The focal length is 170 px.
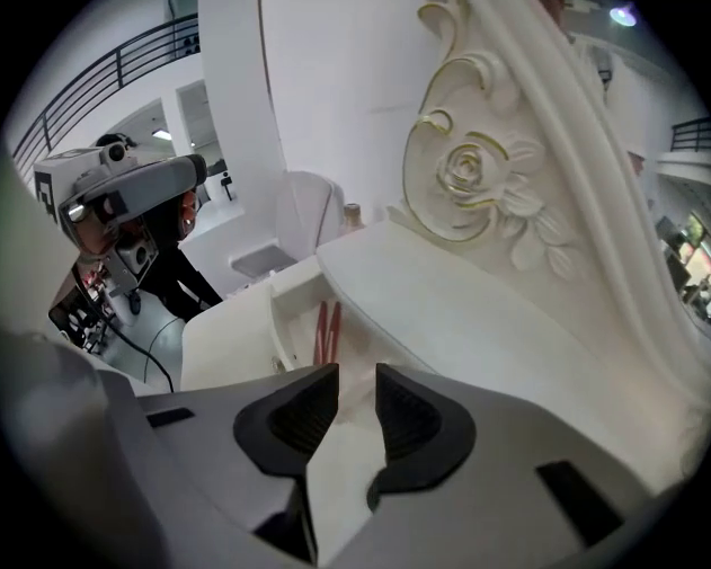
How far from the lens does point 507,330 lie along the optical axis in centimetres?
11.5

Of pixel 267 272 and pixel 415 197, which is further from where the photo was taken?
pixel 267 272

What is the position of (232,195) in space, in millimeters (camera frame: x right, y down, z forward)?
(-1002, -721, 1112)

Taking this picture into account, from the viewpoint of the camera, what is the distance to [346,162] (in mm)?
327

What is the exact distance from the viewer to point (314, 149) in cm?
40.4

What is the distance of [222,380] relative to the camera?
0.630 ft

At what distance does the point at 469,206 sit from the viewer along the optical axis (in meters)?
0.13

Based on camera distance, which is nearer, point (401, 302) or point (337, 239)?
point (401, 302)

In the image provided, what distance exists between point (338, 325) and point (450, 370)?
153 mm

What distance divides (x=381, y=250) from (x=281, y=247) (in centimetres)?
75.3

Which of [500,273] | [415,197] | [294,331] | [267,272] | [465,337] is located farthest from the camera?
[267,272]

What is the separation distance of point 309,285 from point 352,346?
0.10m

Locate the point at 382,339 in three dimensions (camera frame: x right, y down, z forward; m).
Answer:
(0.022, 0.045, 0.133)

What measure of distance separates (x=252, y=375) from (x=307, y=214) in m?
0.54

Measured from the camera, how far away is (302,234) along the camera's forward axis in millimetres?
681

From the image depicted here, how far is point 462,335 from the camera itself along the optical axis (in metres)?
0.12

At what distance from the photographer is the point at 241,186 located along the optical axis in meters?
0.63
